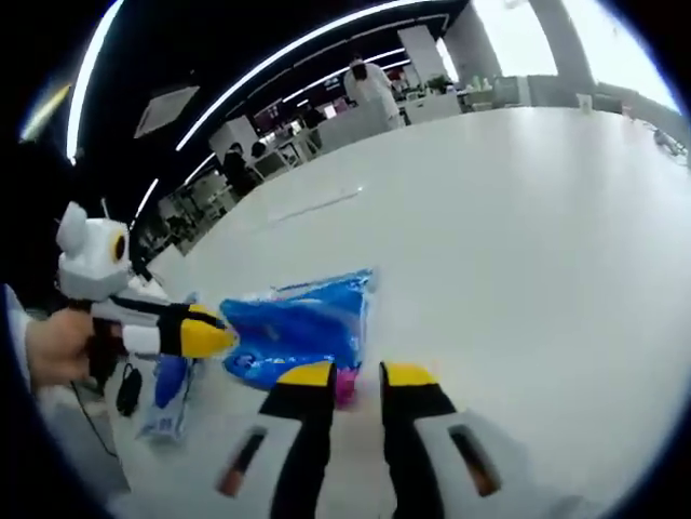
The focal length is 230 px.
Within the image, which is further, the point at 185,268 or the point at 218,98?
the point at 218,98

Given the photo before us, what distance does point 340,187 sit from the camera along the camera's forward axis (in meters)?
0.424

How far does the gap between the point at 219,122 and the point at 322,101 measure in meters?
3.191

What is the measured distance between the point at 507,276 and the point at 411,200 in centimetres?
16.7

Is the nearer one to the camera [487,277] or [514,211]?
[487,277]

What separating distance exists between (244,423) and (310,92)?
3.494m

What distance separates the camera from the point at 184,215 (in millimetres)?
4376

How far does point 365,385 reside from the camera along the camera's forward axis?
0.124 m

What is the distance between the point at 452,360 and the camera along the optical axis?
11.3 centimetres

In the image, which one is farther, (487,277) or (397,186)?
(397,186)

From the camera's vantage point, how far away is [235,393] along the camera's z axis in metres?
0.151

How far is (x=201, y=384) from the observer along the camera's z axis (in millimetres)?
171

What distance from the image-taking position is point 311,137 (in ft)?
7.450

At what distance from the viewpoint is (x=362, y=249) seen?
23.5cm

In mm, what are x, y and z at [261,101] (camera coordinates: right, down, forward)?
(-2084, -3612, 3805)

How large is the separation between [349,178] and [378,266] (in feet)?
1.013

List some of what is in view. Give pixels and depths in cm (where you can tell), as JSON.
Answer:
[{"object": "blue packet", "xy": [298, 323], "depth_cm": 15.3}, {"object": "white-and-blue packet", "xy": [167, 400]}, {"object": "black cord", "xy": [127, 390]}, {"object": "table", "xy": [518, 238], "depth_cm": 15.4}]

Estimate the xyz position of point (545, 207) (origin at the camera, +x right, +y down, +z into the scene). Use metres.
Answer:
(0.190, -0.056, 0.162)
